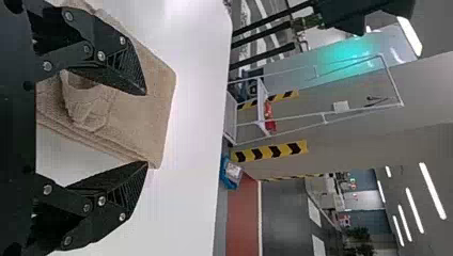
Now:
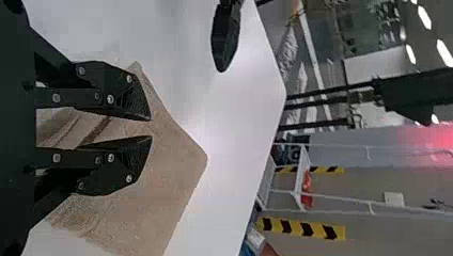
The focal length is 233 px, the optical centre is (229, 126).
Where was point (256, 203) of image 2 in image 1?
[226, 139]
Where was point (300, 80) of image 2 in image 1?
[244, 15]
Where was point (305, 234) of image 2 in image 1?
[274, 155]
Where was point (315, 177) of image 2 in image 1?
[275, 105]
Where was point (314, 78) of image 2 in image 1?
[257, 10]
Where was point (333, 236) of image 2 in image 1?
[298, 150]
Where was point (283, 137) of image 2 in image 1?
[238, 75]
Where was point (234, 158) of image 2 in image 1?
[197, 86]
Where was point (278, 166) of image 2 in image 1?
[239, 103]
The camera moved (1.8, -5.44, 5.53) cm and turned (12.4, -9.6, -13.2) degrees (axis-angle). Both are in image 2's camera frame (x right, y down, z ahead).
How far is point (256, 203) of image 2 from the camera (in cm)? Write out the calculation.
In image 1: (226, 139)
Lens distortion: small
Without the rotation = (226, 139) rotated by (-12.4, 9.6, 13.2) degrees = (257, 195)
Disparity in y = 195 - 203 = -8 px, too small to triangulate
Depth ~ 234.6 cm
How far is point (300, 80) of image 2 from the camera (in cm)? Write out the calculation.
In image 1: (244, 15)
Lens distortion: small
Without the rotation = (244, 15) rotated by (-12.4, 9.6, 13.2) degrees = (300, 79)
Disparity in y = 79 - 80 = -1 px, too small to triangulate
Depth ~ 431.3 cm
